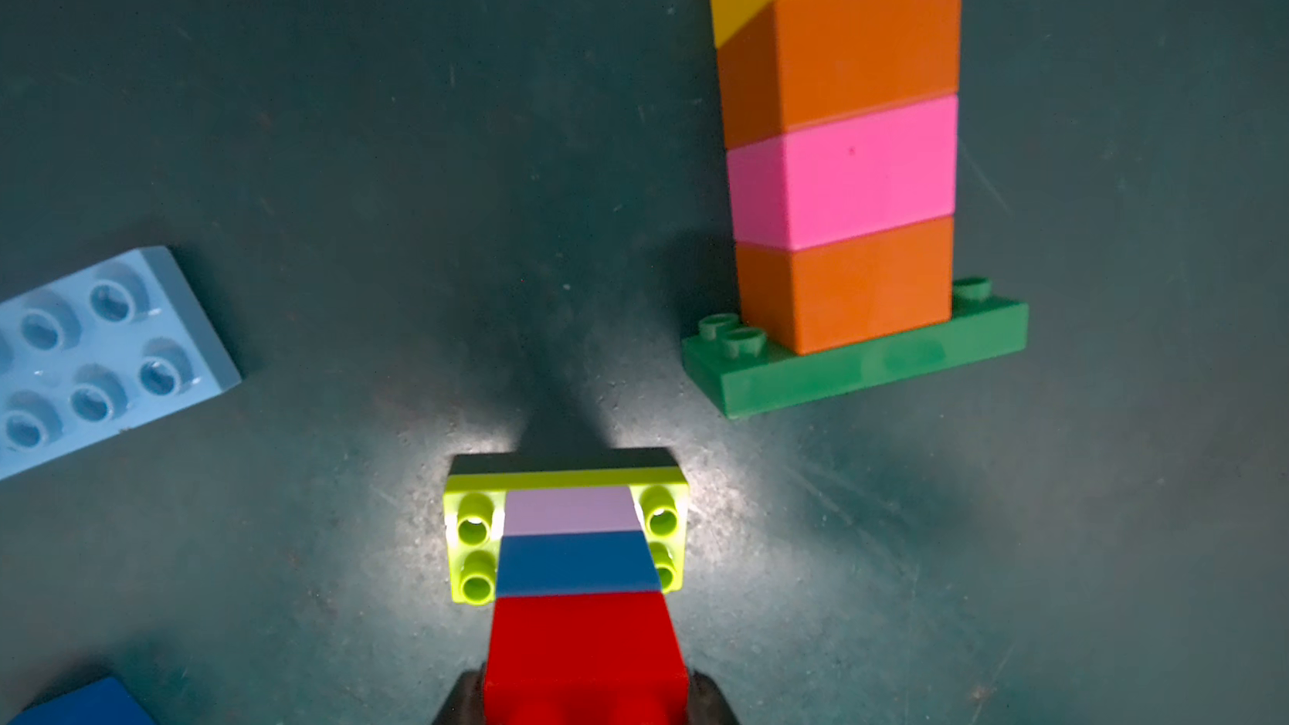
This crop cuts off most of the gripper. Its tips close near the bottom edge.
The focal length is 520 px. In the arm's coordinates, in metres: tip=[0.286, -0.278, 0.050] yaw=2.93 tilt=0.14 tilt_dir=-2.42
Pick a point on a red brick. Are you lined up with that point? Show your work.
Red brick: at (583, 668)
Spot straight below the gripper: (575, 570)
Offset right in the picture ≈ -0.002 m
Offset up in the picture ≈ 0.024 m (as if seen from straight overhead; perspective puts the point's pixel below the landing spot)
Picture right, in the arm's axes = (cos(yaw), sin(yaw)) = (cos(2.93), sin(2.93)) = (-0.978, 0.210)
Picture up, in the arm's axes = (-sin(yaw), cos(yaw)) = (-0.210, -0.978)
Move = offset right × picture right + offset up × picture up = -0.002 × (-0.978, 0.210) + 0.024 × (-0.210, -0.978) = (-0.003, -0.024) m
New position = tip + move = (0.286, -0.278) + (-0.003, -0.024) = (0.283, -0.302) m
Distance to move = √((-0.003)² + (-0.024)²) = 0.024 m
Lined up (within 0.02 m)? 0.024 ≥ 0.02, so no
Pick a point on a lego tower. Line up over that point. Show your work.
Lego tower: at (576, 560)
Spot straight below the gripper: (575, 570)
Offset right in the picture ≈ -0.001 m
Offset up in the picture ≈ 0.024 m
Picture right, in the arm's axes = (cos(yaw), sin(yaw)) = (cos(2.93), sin(2.93)) = (-0.978, 0.210)
Picture up, in the arm's axes = (-sin(yaw), cos(yaw)) = (-0.210, -0.978)
Move = offset right × picture right + offset up × picture up = -0.001 × (-0.978, 0.210) + 0.024 × (-0.210, -0.978) = (-0.004, -0.024) m
New position = tip + move = (0.286, -0.278) + (-0.004, -0.024) = (0.282, -0.302) m
Distance to move = √((-0.004)² + (-0.024)²) = 0.024 m
Lined up to begin with (within 0.02 m)? 0.024 ≥ 0.02, so no
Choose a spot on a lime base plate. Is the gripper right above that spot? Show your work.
Lime base plate: at (473, 524)
Spot straight below the gripper: (575, 570)
Offset right in the picture ≈ -0.023 m
Offset up in the picture ≈ 0.017 m
Picture right, in the arm's axes = (cos(yaw), sin(yaw)) = (cos(2.93), sin(2.93)) = (-0.978, 0.210)
Picture up, in the arm's axes = (-sin(yaw), cos(yaw)) = (-0.210, -0.978)
Move = offset right × picture right + offset up × picture up = -0.023 × (-0.978, 0.210) + 0.017 × (-0.210, -0.978) = (0.019, -0.021) m
New position = tip + move = (0.286, -0.278) + (0.019, -0.021) = (0.305, -0.299) m
Distance to move = √(0.019² + (-0.021)²) = 0.028 m
Lined up (within 0.02 m)? 0.028 ≥ 0.02, so no
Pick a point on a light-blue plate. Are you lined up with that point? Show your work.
Light-blue plate: at (45, 364)
Spot straight below the gripper: (575, 570)
Offset right in the picture ≈ -0.100 m
Offset up in the picture ≈ 0.054 m
Picture right, in the arm's axes = (cos(yaw), sin(yaw)) = (cos(2.93), sin(2.93)) = (-0.978, 0.210)
Picture up, in the arm's axes = (-sin(yaw), cos(yaw)) = (-0.210, -0.978)
Move = offset right × picture right + offset up × picture up = -0.100 × (-0.978, 0.210) + 0.054 × (-0.210, -0.978) = (0.086, -0.074) m
New position = tip + move = (0.286, -0.278) + (0.086, -0.074) = (0.372, -0.352) m
Distance to move = √(0.086² + (-0.074)²) = 0.113 m
Lined up (within 0.02 m)? 0.113 ≥ 0.02, so no
